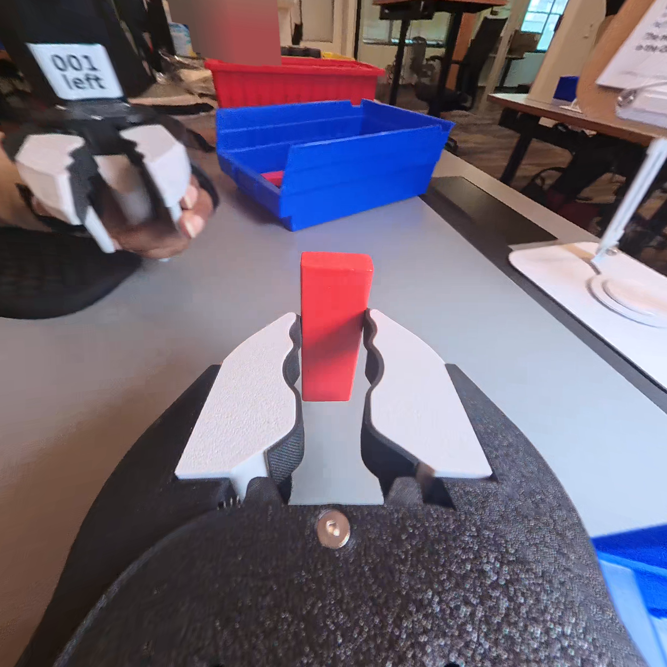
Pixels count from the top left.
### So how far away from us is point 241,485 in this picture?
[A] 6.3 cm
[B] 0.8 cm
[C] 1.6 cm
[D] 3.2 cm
[A] 6.3 cm

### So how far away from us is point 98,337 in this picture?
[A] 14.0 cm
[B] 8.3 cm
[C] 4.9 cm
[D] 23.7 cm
[D] 23.7 cm

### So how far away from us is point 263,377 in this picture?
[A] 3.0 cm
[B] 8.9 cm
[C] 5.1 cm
[B] 8.9 cm

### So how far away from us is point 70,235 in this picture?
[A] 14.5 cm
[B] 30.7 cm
[B] 30.7 cm

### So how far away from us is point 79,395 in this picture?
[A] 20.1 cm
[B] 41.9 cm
[A] 20.1 cm

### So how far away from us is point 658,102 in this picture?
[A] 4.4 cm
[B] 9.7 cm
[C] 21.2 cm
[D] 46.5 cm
[C] 21.2 cm

